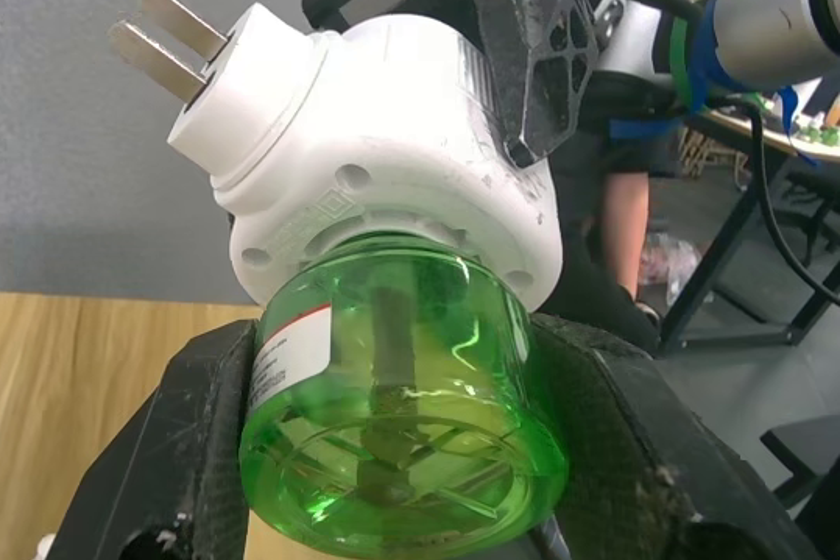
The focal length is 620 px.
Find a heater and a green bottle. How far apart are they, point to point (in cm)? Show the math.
Heater: at (373, 145), depth: about 9.0 cm
Green bottle: at (390, 409), depth: about 6.9 cm
Offset across the image: about 3.4 cm
Depth offset = 9.0 - 6.9 = 2.1 cm
Total distance = sqrt(offset across the image^2 + depth offset^2) = sqrt(3.4^2 + 2.1^2) = 4.0 cm
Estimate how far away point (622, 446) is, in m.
0.065
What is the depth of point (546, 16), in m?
0.107
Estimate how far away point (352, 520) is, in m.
0.083
